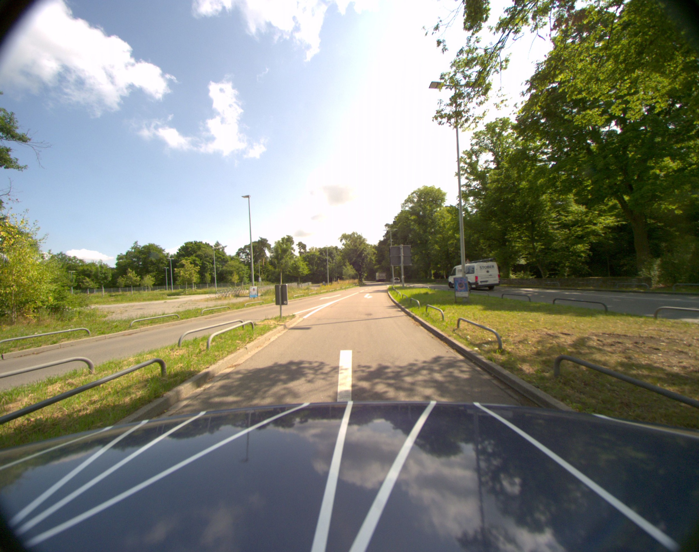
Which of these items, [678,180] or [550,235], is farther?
[550,235]

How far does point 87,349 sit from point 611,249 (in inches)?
1576

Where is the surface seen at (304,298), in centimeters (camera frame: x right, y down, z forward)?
(-394, 170, 2095)

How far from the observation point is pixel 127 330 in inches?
361

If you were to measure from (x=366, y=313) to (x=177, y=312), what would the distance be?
1208cm

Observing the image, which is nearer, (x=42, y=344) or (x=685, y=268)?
(x=42, y=344)

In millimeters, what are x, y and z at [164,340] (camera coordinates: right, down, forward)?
(-5831, 1923, 7700)

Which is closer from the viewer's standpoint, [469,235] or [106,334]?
[106,334]

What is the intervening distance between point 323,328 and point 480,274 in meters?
15.4

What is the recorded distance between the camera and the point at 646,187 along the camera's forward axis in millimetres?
14990

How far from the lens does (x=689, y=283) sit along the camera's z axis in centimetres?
1505

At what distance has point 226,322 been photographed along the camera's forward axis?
35.0ft

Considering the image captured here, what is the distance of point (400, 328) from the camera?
788 cm

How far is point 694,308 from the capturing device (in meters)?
8.61

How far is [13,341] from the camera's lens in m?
7.74

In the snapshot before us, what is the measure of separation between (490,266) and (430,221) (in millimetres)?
36213

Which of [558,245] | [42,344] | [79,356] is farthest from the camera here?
[558,245]

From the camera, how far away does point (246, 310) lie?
14.2 m

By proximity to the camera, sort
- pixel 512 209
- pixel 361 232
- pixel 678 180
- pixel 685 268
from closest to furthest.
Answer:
pixel 678 180 < pixel 685 268 < pixel 512 209 < pixel 361 232

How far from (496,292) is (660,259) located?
9.70 meters

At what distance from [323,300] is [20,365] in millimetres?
14596

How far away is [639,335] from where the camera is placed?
16.7ft

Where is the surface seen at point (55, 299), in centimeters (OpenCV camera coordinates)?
(-1455, 99, 1207)
